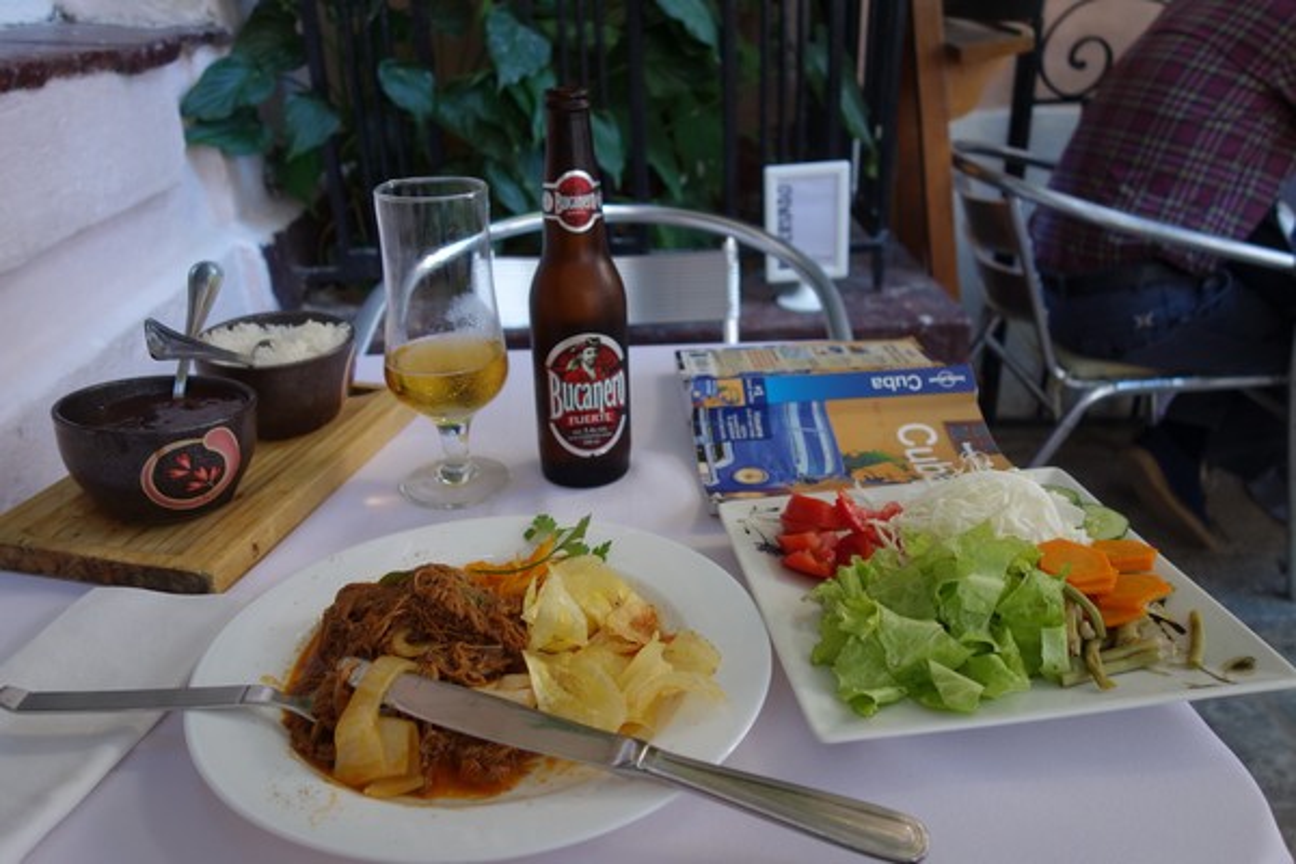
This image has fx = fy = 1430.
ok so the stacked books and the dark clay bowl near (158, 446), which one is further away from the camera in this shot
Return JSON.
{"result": "stacked books"}
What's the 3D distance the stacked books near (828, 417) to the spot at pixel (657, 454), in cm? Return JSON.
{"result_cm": 10.4}
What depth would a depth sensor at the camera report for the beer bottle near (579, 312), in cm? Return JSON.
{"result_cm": 79.3}
